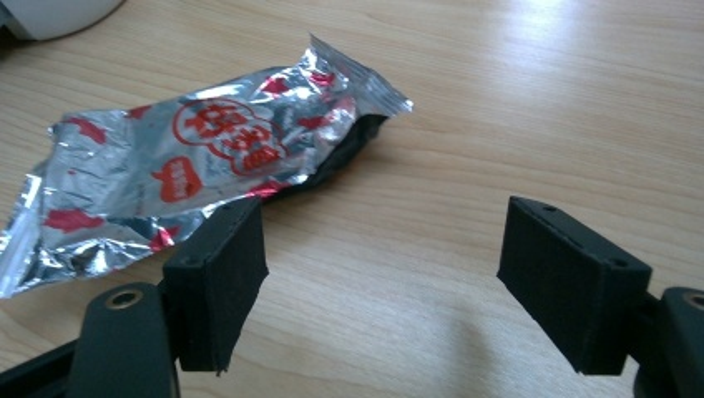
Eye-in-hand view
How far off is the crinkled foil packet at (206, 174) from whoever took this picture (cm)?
14.7 cm
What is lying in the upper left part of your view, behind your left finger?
A shiny snack-style packet
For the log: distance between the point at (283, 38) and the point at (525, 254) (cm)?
20.8 cm
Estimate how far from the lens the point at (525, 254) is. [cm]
8.8 cm
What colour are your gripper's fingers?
Black
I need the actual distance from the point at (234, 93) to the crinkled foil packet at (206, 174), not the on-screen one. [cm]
5.8 cm
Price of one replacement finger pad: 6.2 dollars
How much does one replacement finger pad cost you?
One replacement finger pad costs 6.2 dollars.
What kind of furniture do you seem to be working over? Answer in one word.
Table
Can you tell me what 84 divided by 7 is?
It is 12
